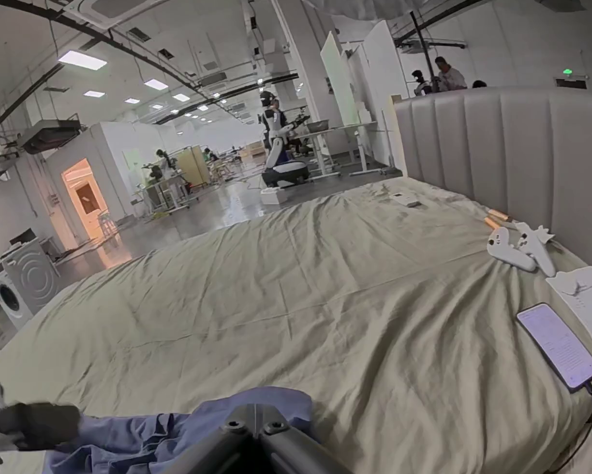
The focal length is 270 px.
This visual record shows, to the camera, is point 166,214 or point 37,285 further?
point 166,214

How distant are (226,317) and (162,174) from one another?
6400 mm

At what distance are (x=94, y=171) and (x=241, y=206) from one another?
5.18 meters

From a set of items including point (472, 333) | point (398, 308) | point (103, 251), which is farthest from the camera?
point (103, 251)

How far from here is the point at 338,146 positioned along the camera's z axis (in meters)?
5.47

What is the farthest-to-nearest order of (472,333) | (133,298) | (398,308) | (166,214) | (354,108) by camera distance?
(166,214), (354,108), (133,298), (398,308), (472,333)

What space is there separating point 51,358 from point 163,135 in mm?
7674

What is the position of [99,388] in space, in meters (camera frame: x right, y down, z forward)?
(-0.381, 0.284, 0.380)

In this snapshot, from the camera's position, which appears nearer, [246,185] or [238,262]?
[238,262]

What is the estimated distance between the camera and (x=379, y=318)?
42.8 cm

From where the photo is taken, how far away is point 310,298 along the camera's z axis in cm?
52.9

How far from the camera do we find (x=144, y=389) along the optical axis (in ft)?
1.22

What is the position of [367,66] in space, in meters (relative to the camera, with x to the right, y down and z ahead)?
(0.972, -2.230, 3.125)

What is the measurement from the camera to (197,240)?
1126 millimetres

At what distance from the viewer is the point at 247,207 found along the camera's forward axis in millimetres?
3750

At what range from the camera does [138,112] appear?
653.0cm

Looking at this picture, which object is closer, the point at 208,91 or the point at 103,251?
the point at 103,251

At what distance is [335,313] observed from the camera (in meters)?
0.47

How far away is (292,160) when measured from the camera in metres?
4.24

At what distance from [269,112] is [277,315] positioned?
396.6 centimetres

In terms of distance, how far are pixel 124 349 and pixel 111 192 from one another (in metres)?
7.42

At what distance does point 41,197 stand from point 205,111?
5.11 m

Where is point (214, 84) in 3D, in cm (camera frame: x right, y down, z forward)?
(-211.4, -443.4, 690.3)
